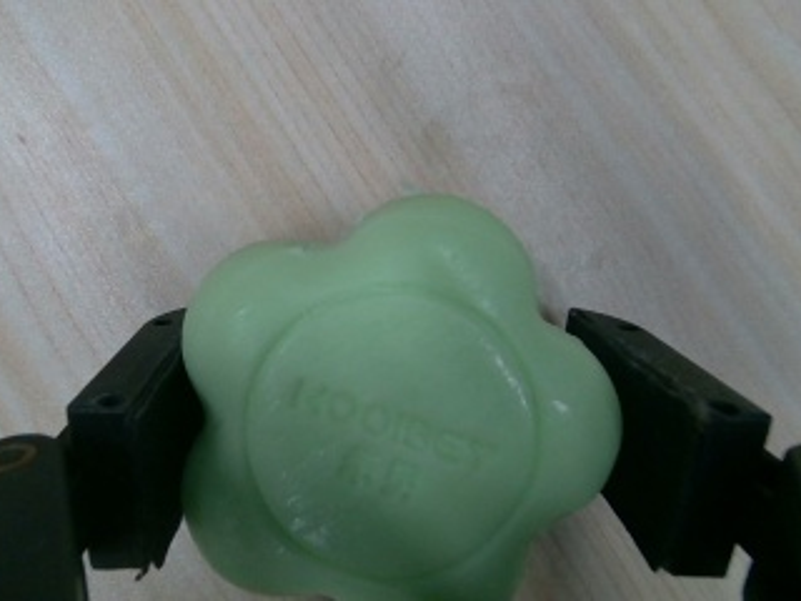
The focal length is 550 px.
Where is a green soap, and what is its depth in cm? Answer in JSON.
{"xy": [411, 431], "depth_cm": 6.5}
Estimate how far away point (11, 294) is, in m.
0.107
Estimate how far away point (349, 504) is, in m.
0.066
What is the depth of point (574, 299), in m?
0.105
